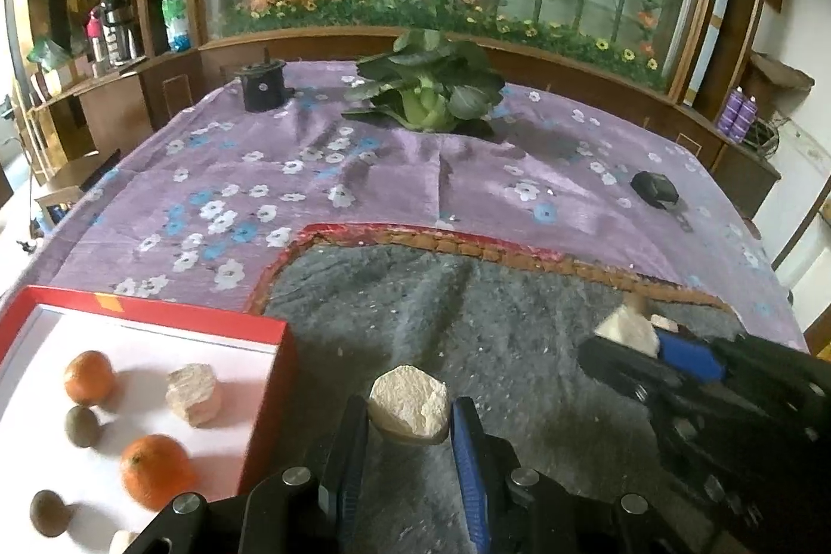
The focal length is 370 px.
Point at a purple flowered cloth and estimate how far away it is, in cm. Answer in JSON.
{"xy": [201, 207], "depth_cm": 27.1}
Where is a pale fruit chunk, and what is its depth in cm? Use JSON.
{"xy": [407, 401], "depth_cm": 11.8}
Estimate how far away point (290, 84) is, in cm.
45.8
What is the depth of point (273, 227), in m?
0.26
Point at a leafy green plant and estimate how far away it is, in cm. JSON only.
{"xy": [430, 84], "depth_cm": 31.8}
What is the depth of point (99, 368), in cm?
14.3
